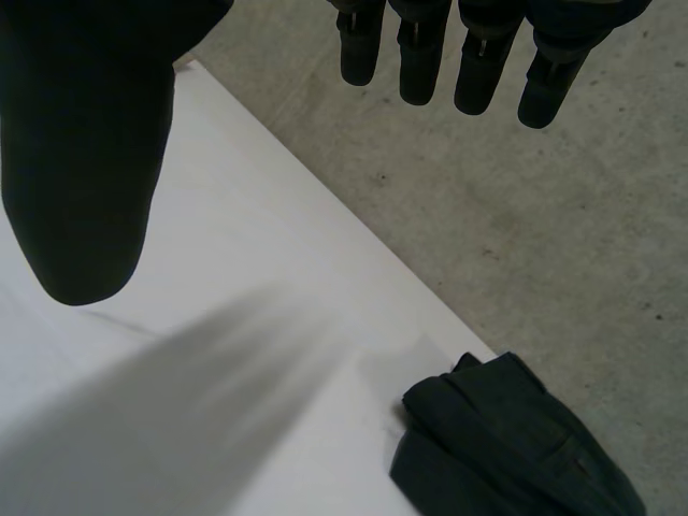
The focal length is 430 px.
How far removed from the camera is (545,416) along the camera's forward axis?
402 mm

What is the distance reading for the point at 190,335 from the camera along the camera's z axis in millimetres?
265

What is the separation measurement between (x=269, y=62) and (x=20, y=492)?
0.689 m

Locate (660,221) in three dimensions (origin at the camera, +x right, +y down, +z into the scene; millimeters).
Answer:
(439, -45, 576)

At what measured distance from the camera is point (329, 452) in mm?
273

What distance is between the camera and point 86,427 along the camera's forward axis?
0.609 feet

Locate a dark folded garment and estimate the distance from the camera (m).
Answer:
(505,441), 0.336 m

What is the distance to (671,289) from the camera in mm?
588

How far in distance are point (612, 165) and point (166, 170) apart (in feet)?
1.876

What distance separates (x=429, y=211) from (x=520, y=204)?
5.32 inches

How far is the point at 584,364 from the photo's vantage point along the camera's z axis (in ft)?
2.117

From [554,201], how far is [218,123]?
490mm

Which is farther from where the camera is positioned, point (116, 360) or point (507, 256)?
point (507, 256)

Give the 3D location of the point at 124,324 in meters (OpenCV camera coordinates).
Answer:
(-0.122, 0.039, 0.238)

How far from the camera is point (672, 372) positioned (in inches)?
23.95

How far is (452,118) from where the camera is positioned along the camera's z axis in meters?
0.636

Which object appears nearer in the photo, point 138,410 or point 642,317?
point 138,410

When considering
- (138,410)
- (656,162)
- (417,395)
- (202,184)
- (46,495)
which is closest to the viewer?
(46,495)
